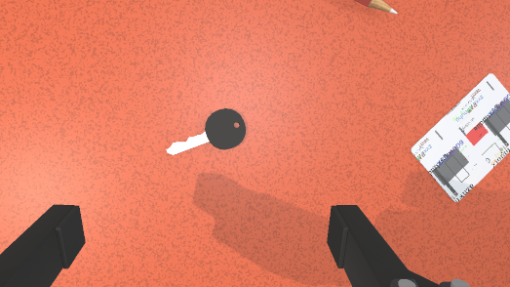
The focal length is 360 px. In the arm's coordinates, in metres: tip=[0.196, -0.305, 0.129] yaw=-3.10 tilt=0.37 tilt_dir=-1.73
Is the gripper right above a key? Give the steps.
Key: at (215, 132)
Where the gripper would land: (204, 199)
Error right in the image ≈ 0.008 m
Error up in the image ≈ 0.047 m
Image right, in the arm's axes = (cos(yaw), sin(yaw)) = (cos(-3.10), sin(-3.10)) = (-0.999, -0.042)
Image up, in the arm's axes = (-sin(yaw), cos(yaw)) = (0.042, -0.999)
Move = error right × image right + error up × image up = 0.008 × (-0.999, -0.042) + 0.047 × (0.042, -0.999) = (-0.006, -0.047) m
Target = tip + move = (0.196, -0.305) + (-0.006, -0.047) = (0.190, -0.352) m
Distance to move = √((-0.006)² + (-0.047)²) = 0.047 m
Lined up (within 0.02 m)? 0.047 ≥ 0.02, so no
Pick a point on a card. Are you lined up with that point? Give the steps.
Card: at (473, 138)
Where the gripper would land: (204, 199)
Error right in the image ≈ 0.198 m
Error up in the image ≈ 0.044 m
Image right, in the arm's axes = (cos(yaw), sin(yaw)) = (cos(-3.10), sin(-3.10)) = (-0.999, -0.042)
Image up, in the arm's axes = (-sin(yaw), cos(yaw)) = (0.042, -0.999)
Move = error right × image right + error up × image up = 0.198 × (-0.999, -0.042) + 0.044 × (0.042, -0.999) = (-0.196, -0.052) m
Target = tip + move = (0.196, -0.305) + (-0.196, -0.052) = (0.000, -0.357) m
Distance to move = √((-0.196)² + (-0.052)²) = 0.203 m
Lined up (within 0.02 m)? 0.203 ≥ 0.02, so no
